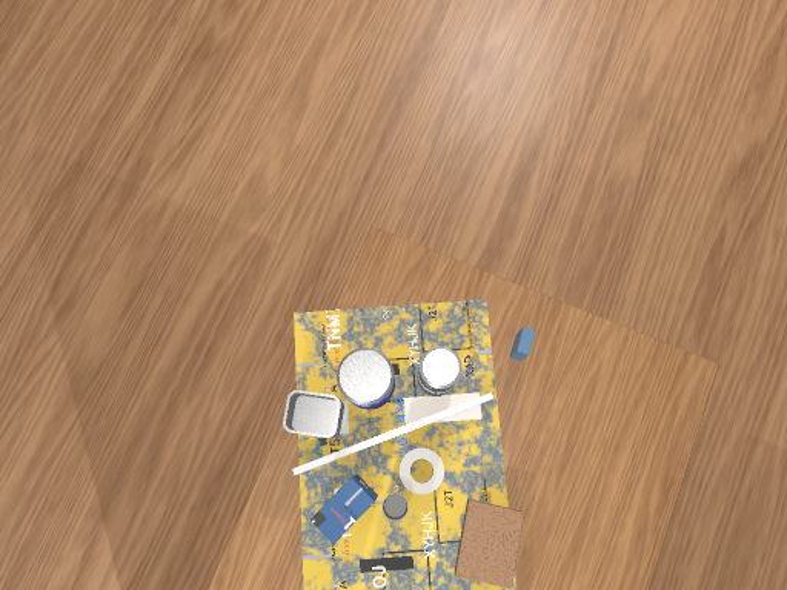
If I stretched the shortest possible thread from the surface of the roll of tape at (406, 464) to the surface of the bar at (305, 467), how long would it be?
0.025 m
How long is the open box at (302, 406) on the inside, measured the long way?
0.066 m
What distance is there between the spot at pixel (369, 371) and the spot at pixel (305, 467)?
0.180 m
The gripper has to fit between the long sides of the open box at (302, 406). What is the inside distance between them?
0.050 m
